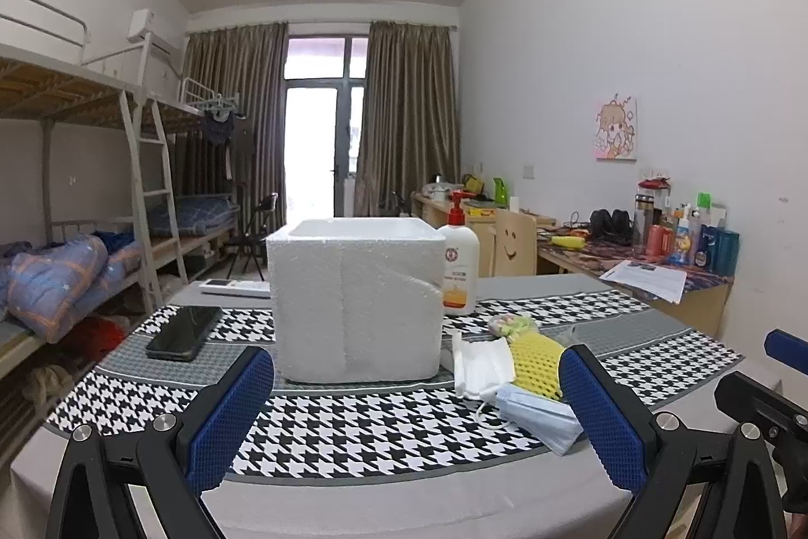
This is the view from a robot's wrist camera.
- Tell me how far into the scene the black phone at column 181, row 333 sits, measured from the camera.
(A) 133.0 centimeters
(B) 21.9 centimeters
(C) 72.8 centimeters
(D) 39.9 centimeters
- (D)
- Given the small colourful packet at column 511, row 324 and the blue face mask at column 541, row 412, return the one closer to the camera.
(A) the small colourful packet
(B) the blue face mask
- (B)
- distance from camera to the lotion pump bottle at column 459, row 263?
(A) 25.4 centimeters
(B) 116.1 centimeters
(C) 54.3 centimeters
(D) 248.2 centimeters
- (C)
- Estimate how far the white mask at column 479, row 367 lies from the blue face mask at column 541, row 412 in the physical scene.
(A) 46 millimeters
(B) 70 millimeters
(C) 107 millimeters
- (C)
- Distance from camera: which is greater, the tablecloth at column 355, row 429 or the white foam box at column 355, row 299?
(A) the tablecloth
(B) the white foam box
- (B)
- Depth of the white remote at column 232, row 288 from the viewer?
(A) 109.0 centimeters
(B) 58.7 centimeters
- (B)
